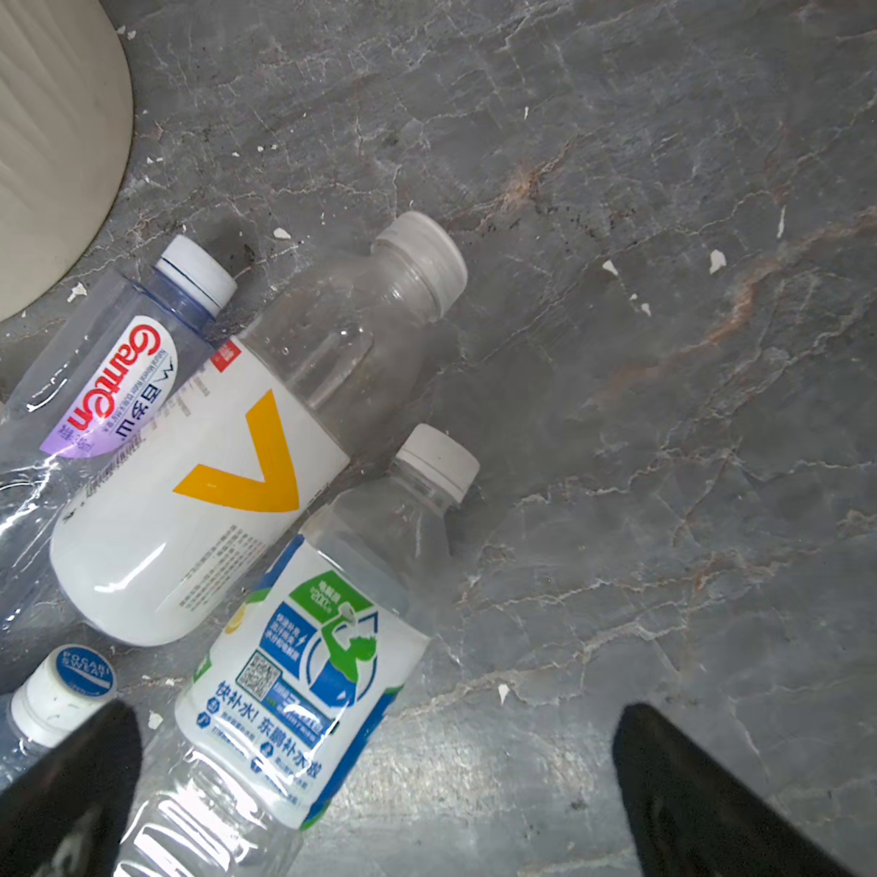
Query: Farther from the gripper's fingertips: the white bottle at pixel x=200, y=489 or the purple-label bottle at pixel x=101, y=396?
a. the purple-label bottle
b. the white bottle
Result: a
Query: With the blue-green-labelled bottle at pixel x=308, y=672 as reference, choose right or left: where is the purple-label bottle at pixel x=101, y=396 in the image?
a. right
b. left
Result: b
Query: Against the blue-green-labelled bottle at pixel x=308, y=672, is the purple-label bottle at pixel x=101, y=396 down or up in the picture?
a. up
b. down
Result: a
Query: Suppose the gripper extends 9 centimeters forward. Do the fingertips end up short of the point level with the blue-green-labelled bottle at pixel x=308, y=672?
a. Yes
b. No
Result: b
